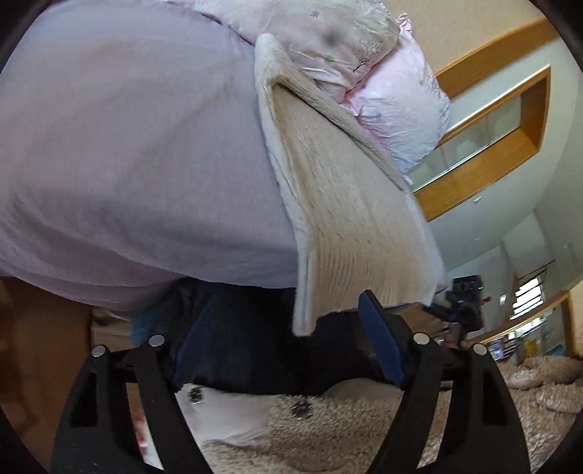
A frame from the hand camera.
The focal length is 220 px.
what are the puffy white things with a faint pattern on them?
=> pillows
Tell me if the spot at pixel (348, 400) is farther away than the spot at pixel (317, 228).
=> Yes.
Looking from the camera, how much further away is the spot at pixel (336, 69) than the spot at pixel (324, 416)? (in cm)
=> 23.4 cm.
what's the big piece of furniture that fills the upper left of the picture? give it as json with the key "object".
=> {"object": "bed"}
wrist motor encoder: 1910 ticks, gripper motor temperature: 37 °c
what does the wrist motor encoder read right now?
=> 1910 ticks
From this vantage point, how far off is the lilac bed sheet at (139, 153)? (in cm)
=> 7.5 cm.
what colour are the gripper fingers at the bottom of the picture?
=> they're black.
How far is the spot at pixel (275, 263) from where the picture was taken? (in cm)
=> 12.5 cm.
